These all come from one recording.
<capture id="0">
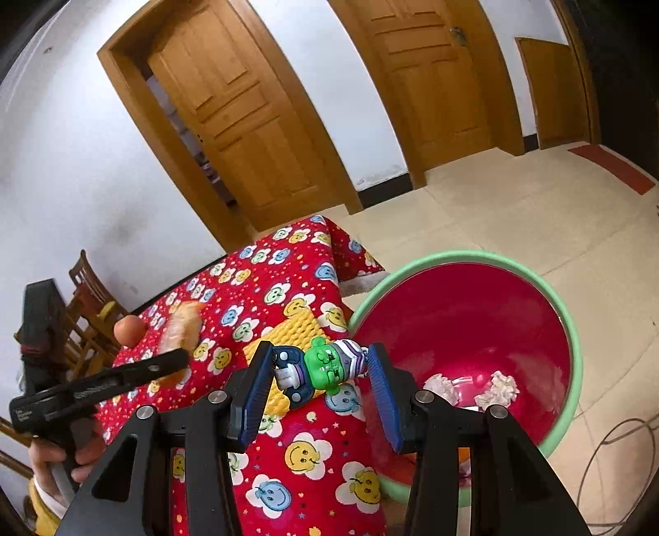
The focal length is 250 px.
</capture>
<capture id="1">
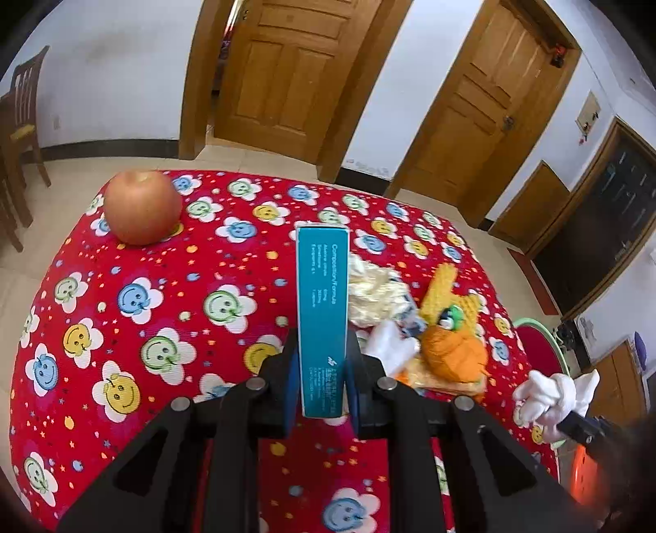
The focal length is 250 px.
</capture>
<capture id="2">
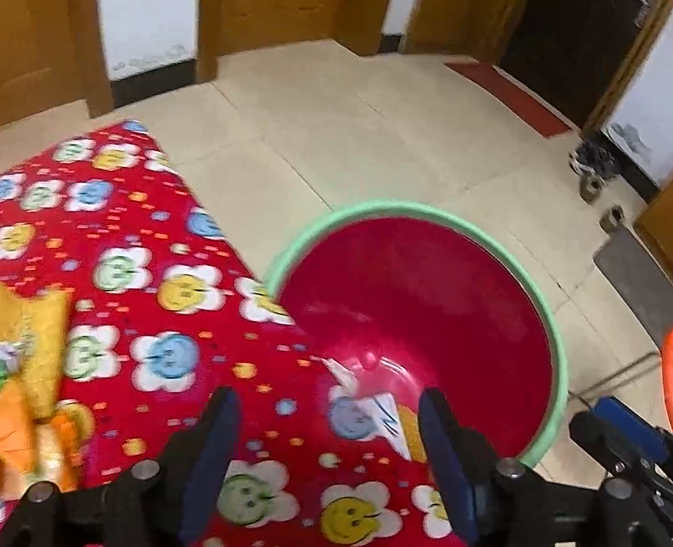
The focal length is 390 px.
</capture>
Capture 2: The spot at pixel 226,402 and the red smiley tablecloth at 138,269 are 16 cm apart.
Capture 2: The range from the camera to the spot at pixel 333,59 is 168 cm.
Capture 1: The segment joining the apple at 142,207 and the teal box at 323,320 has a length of 17 cm.
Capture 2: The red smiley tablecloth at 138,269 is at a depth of 22 cm.
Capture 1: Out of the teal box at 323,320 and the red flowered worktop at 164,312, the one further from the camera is the red flowered worktop.
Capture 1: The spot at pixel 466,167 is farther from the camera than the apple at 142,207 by 153 cm.
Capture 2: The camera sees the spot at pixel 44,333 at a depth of 16 cm.
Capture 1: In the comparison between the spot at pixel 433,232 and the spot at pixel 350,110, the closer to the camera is the spot at pixel 433,232.
